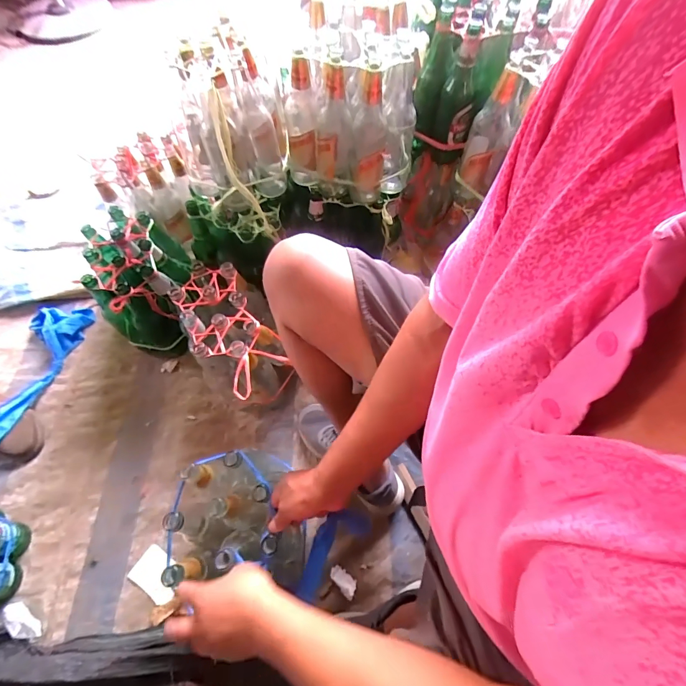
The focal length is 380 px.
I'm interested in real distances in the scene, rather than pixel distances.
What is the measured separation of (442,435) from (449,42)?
0.814 metres

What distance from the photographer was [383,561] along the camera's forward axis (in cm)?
74.4

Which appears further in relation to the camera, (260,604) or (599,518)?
(260,604)

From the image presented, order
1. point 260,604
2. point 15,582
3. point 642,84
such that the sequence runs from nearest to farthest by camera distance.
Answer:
point 642,84, point 260,604, point 15,582

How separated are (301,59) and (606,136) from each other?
61.9 centimetres

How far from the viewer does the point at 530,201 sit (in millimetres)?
232

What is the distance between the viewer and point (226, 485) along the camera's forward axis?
0.676 meters

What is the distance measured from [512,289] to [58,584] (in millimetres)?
966

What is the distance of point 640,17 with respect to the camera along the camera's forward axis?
6.62 inches

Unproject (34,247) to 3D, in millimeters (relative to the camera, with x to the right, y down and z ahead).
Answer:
(-895, -277, 1096)

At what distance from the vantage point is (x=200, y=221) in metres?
0.824

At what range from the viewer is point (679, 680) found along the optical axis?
0.478 ft

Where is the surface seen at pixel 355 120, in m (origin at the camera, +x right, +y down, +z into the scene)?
(0.023, -0.402, 0.682)

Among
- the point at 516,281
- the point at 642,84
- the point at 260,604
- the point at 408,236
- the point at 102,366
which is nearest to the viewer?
the point at 642,84

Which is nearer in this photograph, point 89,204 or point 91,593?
point 91,593

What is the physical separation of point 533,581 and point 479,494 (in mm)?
72

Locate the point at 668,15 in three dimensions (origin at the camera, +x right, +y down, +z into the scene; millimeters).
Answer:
(139, -140, 161)

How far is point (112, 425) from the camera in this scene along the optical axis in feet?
2.870

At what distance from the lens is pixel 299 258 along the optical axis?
1.598 feet

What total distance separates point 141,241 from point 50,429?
48.9 cm

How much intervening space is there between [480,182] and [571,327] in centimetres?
65.6

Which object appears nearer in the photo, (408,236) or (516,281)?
(516,281)

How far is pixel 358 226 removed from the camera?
880 millimetres
